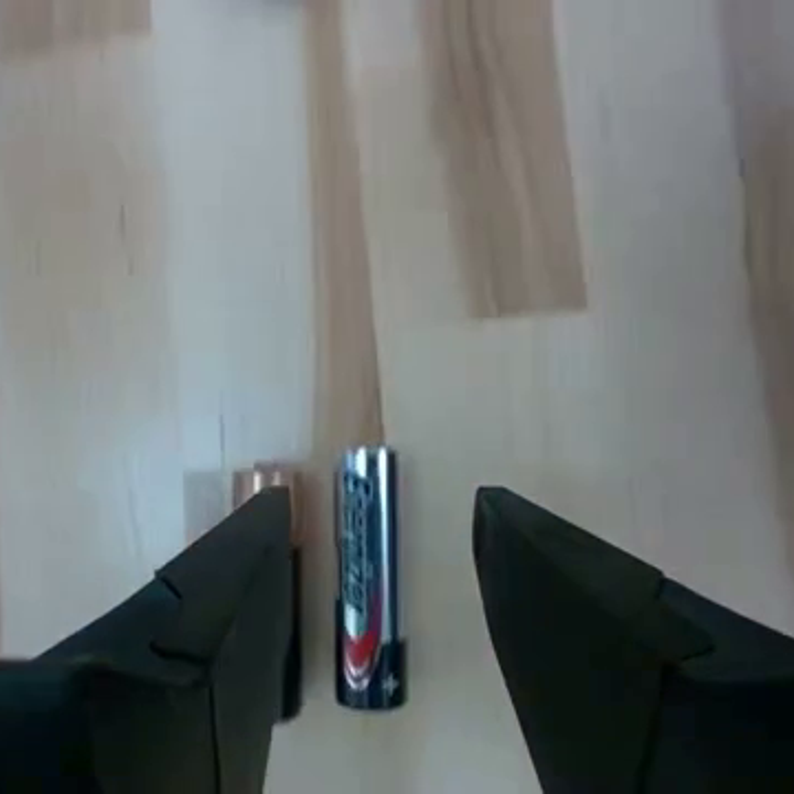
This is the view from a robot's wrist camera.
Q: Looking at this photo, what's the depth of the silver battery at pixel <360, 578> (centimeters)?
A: 13.2 cm.
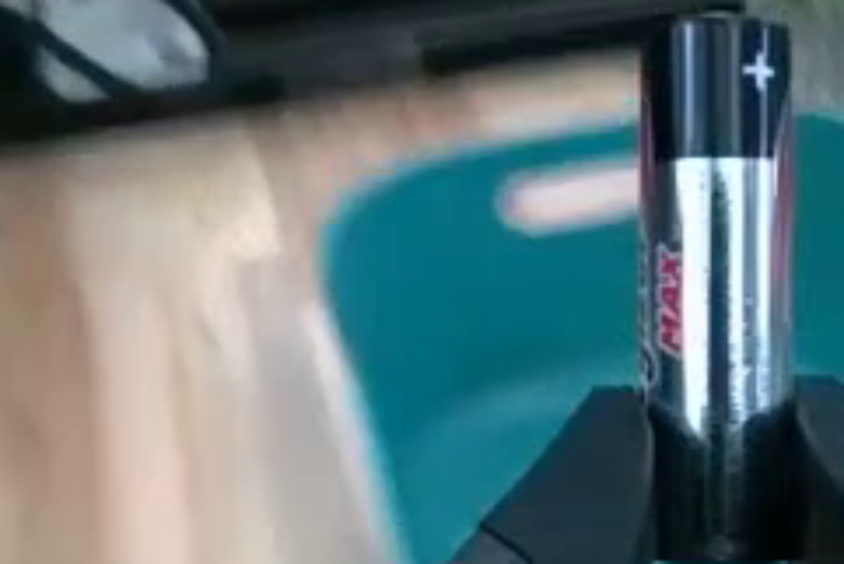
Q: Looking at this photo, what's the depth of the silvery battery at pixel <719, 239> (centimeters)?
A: 10.4 cm.
